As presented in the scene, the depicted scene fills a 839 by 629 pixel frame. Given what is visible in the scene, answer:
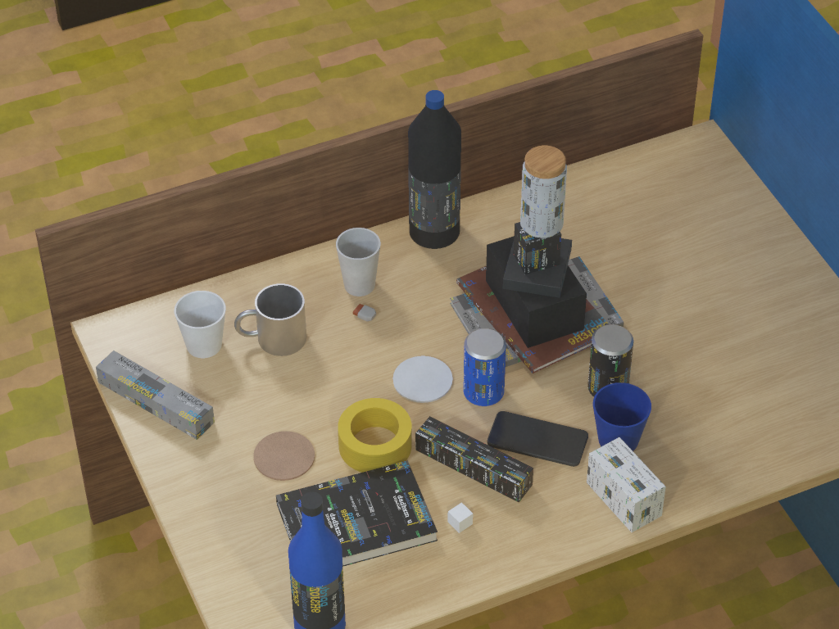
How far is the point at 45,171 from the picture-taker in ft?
15.712

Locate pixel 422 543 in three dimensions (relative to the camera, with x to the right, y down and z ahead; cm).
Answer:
(0.4, 34.8, 326.7)

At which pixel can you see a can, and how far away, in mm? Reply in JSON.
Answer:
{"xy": [484, 367], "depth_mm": 3376}

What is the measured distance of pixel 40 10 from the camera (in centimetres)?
516.5

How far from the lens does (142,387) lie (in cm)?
342.8

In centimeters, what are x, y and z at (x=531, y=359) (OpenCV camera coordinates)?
(18.1, 7.4, 348.8)

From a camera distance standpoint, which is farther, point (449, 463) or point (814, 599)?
point (814, 599)

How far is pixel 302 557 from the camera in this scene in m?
3.003

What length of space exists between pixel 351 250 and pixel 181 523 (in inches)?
23.09

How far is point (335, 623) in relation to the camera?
3.119m

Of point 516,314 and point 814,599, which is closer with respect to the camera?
point 516,314

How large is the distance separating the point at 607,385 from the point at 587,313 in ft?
0.719

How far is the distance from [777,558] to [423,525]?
41.75 inches

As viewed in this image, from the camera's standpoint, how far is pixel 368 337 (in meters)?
3.552

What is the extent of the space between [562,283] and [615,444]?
0.305 metres

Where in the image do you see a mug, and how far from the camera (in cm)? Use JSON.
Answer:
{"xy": [278, 319], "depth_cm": 346.1}

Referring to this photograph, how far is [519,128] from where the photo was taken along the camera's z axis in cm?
385.3

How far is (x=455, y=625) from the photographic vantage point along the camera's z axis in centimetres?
397.2

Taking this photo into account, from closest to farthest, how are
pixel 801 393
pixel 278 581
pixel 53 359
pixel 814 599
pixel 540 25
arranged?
pixel 278 581 → pixel 801 393 → pixel 814 599 → pixel 53 359 → pixel 540 25
